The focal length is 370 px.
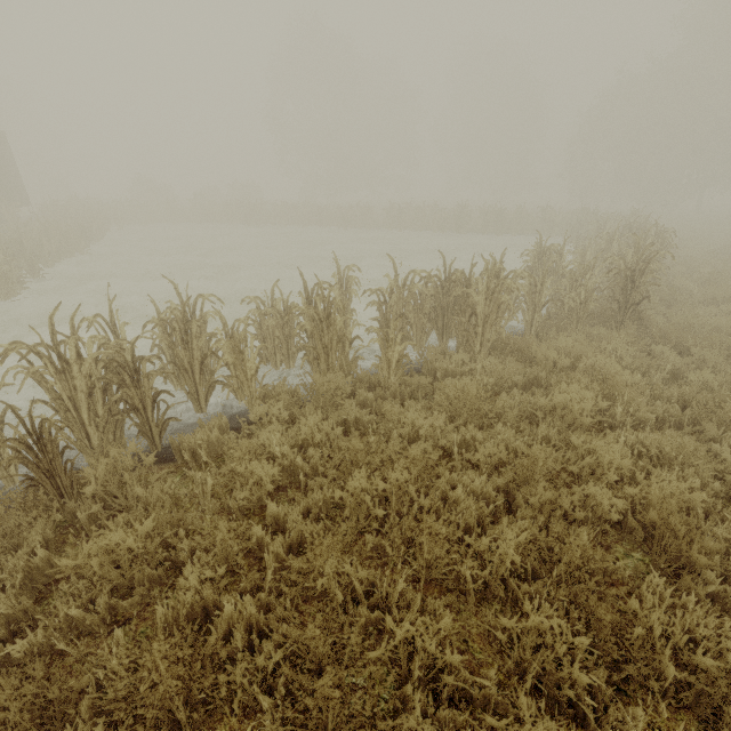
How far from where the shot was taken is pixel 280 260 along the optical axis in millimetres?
18391

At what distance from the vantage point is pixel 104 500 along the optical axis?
3756mm

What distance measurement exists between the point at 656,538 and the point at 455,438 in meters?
1.96

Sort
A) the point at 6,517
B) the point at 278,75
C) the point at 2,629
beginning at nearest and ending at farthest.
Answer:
the point at 2,629, the point at 6,517, the point at 278,75

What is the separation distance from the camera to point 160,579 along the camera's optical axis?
3.19 metres

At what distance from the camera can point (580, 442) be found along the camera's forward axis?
4.09 m

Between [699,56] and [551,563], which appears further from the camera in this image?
[699,56]

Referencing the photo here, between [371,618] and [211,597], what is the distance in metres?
1.23

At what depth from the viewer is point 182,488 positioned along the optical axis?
420 centimetres

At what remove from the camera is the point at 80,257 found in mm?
18266

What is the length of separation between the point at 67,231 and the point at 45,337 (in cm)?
1040

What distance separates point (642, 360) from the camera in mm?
6145

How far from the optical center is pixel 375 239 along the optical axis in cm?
2377

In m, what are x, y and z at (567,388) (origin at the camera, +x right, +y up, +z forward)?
(2.82, -0.33, 5.11)

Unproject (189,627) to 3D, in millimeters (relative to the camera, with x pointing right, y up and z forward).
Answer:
(-1216, -1807, 2520)

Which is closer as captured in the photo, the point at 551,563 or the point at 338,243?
the point at 551,563

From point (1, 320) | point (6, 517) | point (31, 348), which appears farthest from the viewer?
point (1, 320)

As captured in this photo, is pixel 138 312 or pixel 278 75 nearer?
pixel 138 312

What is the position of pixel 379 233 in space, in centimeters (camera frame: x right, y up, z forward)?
(100, 927, 2569)
